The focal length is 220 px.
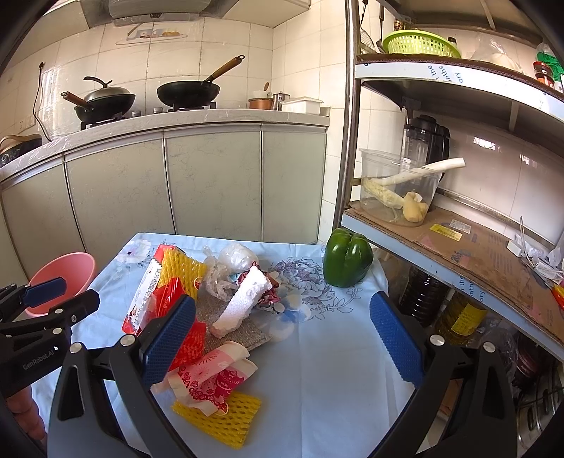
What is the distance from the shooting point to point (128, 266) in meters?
0.338

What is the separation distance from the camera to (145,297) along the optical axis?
0.719ft

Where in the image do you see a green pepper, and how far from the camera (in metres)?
(347, 258), 0.303 metres

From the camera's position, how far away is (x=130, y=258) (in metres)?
0.359

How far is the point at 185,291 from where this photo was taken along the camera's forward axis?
23.8 cm

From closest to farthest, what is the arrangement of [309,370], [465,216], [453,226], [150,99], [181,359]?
[181,359]
[309,370]
[453,226]
[465,216]
[150,99]

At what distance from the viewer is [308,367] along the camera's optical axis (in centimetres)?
20.9

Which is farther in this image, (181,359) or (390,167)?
(390,167)

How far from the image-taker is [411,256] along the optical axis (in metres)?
0.404

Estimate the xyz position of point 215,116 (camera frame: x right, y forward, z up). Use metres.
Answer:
(-0.241, 0.678, 0.420)

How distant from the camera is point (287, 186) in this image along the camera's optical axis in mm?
1009

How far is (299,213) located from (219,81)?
972mm

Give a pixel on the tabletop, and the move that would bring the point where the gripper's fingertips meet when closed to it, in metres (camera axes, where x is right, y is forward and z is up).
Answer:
[335,369], offset (0.058, 0.074, -0.118)

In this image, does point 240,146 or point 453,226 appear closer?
point 453,226

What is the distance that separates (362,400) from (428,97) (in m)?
0.773

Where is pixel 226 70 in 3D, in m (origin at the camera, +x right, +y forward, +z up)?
(-0.220, 0.651, 0.631)

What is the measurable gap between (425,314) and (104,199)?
3.933ft

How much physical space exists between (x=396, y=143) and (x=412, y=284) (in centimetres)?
54.1

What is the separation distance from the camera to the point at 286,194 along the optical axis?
1026mm
